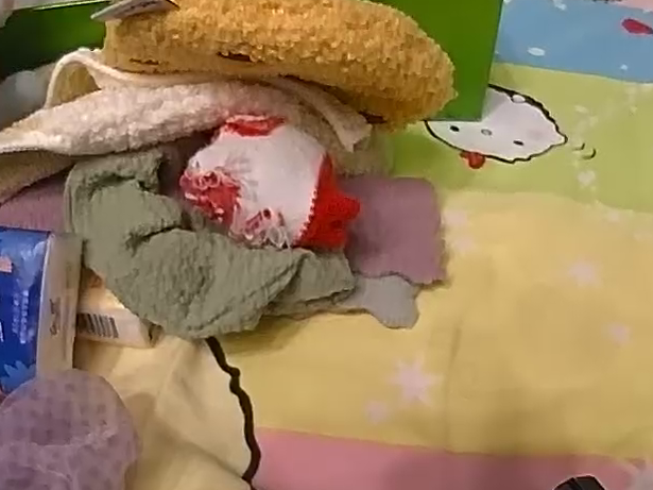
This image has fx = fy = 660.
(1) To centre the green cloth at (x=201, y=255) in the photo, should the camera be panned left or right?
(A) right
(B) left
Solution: B
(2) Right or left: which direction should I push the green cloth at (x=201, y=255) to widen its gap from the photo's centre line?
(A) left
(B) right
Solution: A
